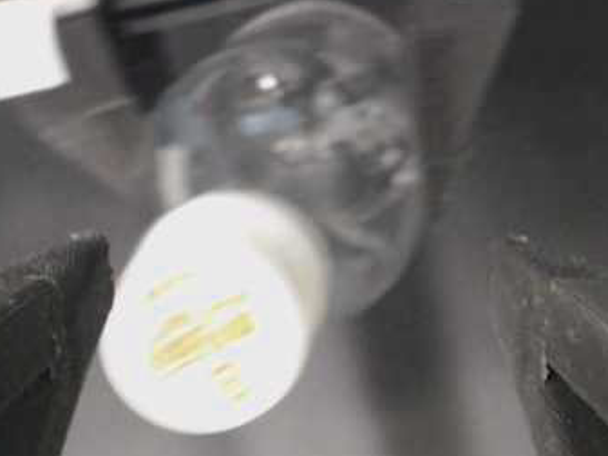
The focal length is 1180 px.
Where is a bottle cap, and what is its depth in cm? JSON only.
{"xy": [219, 306], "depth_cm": 17.8}
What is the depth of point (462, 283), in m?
0.38
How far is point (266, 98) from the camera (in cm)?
24.2
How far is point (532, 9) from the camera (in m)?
0.36
